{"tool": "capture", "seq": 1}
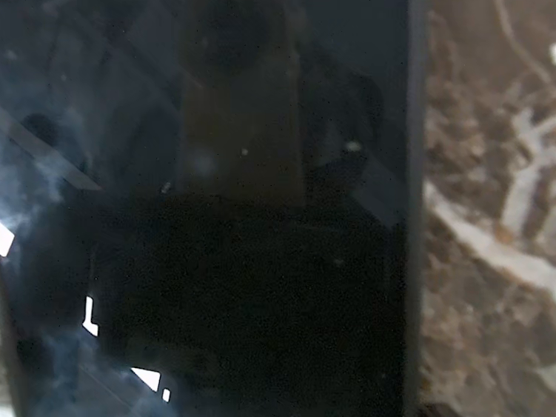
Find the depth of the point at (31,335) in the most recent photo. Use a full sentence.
The point at (31,335) in the most recent photo is at a depth of 9.8 cm.

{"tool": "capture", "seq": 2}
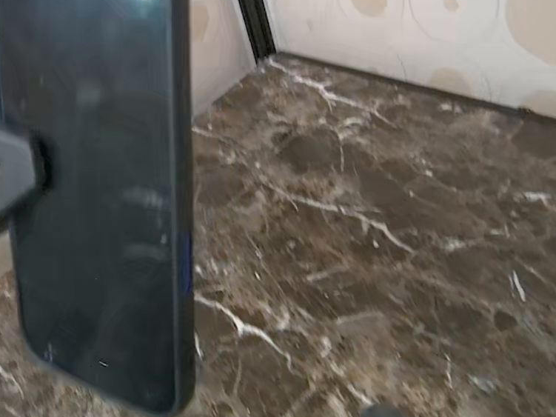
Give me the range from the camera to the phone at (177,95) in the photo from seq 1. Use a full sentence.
The estimated depth of the phone at (177,95) in the photo from seq 1 from the camera is 8.6 cm.

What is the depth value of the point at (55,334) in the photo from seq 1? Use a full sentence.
The range from the camera to the point at (55,334) in the photo from seq 1 is 9.8 cm.

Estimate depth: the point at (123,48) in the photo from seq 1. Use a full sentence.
In camera coordinates, the point at (123,48) in the photo from seq 1 has a depth of 8.3 cm.

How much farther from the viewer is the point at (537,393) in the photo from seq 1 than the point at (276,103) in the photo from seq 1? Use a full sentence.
Taking the point at (276,103) in the photo from seq 1 as the reference, the point at (537,393) in the photo from seq 1 is farther away by 2.1 cm.

